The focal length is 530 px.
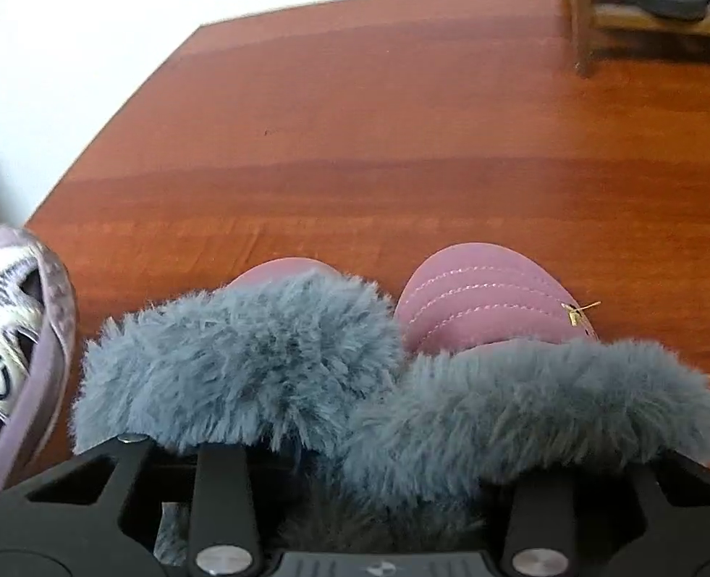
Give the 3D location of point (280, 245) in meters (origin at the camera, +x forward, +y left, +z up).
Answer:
(0.343, 0.048, 0.028)

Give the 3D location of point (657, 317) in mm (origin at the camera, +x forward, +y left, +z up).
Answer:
(243, -153, -16)

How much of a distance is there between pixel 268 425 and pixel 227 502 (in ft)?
0.069

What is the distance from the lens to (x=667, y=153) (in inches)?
12.33

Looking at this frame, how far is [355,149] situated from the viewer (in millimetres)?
391

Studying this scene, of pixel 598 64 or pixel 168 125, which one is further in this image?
pixel 168 125

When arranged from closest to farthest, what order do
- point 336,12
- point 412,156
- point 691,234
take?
point 691,234
point 412,156
point 336,12

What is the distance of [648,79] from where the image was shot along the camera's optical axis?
371 millimetres

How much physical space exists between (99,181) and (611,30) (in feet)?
1.677

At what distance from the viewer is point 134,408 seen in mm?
88

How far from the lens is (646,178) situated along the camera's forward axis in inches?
11.97

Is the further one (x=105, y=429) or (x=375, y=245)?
(x=375, y=245)

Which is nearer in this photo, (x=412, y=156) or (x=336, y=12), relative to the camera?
(x=412, y=156)

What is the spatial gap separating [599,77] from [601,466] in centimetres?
40.5

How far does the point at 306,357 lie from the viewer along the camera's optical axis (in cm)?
9.3

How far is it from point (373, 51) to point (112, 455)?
19.48 inches

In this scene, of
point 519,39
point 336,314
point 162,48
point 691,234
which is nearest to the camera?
point 336,314

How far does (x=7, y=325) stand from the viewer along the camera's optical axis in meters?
0.176

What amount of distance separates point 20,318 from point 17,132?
1.058 m

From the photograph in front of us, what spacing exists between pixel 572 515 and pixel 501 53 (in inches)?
18.00

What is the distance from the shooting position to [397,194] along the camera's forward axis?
0.348 m

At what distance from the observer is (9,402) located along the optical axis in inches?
6.43

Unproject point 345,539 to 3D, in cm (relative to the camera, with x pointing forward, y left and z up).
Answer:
(8.2, 0.2, -4.1)
